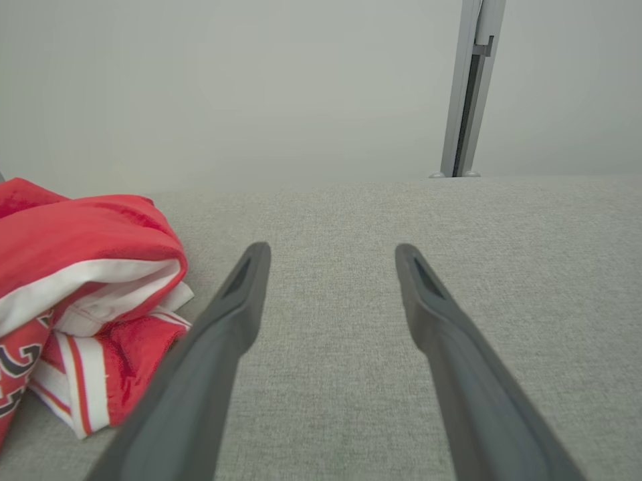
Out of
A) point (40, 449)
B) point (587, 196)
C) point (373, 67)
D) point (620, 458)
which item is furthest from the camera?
point (373, 67)

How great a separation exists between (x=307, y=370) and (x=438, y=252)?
0.468 ft

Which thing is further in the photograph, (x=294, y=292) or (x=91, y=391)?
(x=294, y=292)

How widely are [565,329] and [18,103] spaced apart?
0.943 meters

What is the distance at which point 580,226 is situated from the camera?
0.280m

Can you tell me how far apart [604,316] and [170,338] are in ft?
0.886

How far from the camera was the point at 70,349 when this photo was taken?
0.613 feet

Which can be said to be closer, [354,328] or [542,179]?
[354,328]

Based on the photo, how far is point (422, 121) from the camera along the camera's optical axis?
2.100 feet

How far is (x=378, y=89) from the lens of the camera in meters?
0.609

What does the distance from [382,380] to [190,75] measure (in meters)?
0.641

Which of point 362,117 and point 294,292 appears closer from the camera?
point 294,292

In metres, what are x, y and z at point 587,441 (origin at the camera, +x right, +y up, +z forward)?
(0.128, -0.097, 0.147)

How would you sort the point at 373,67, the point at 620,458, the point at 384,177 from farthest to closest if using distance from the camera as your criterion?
the point at 384,177 > the point at 373,67 > the point at 620,458

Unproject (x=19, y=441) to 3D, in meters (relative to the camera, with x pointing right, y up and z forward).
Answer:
(-0.163, -0.109, 0.180)

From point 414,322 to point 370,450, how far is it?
10.9 centimetres

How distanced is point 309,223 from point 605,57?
667 mm

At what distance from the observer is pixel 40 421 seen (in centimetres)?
18.8

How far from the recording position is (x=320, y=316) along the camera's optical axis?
225 mm

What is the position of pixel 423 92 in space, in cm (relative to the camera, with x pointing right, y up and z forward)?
(19.6, 28.4, 60.8)

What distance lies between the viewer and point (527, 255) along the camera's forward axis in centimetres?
25.3

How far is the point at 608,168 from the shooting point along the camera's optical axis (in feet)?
2.177

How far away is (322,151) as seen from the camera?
26.92 inches
